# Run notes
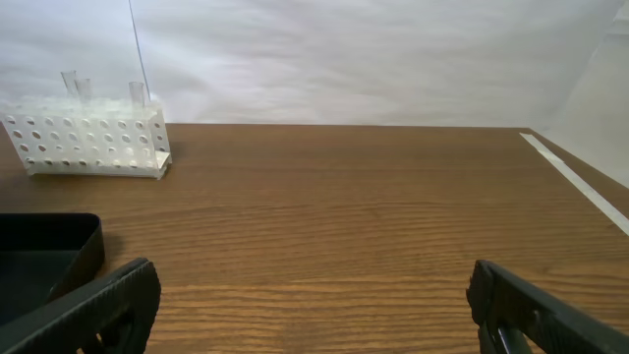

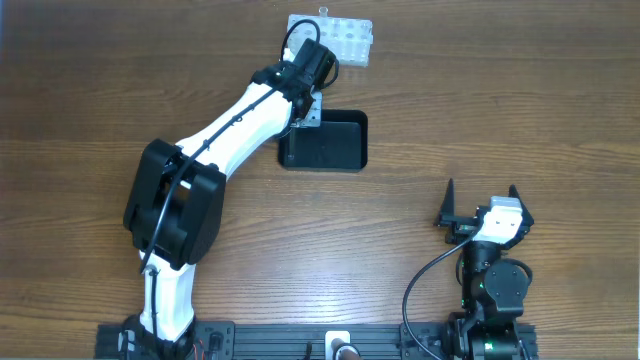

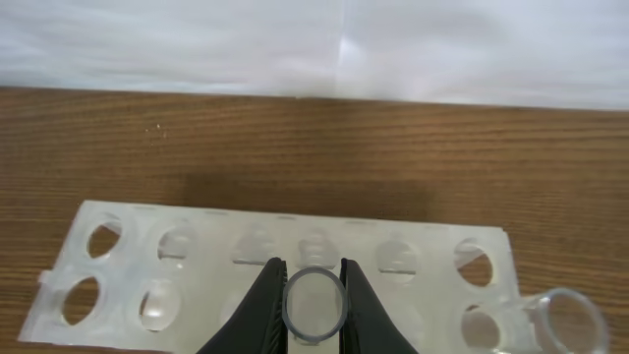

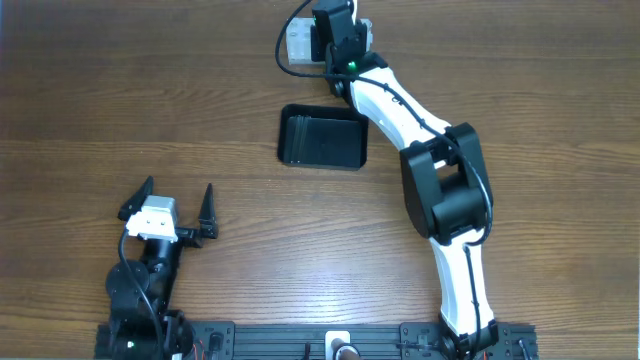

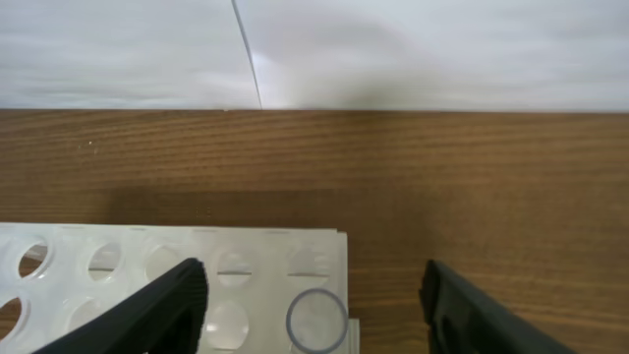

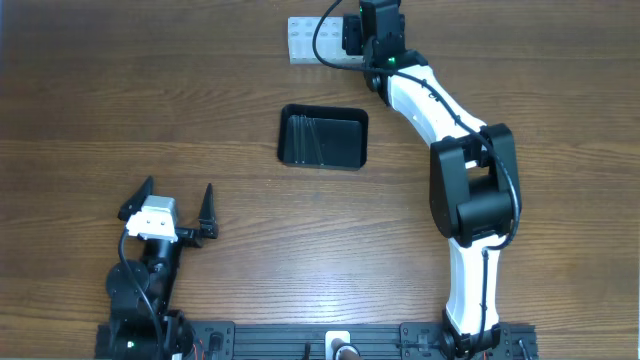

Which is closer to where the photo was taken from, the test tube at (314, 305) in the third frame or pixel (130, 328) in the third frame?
the test tube at (314, 305) in the third frame
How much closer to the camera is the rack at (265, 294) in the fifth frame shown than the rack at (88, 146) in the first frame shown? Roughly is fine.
288 mm
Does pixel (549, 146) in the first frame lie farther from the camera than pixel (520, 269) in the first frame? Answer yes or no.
yes
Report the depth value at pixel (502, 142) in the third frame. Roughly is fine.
264 mm
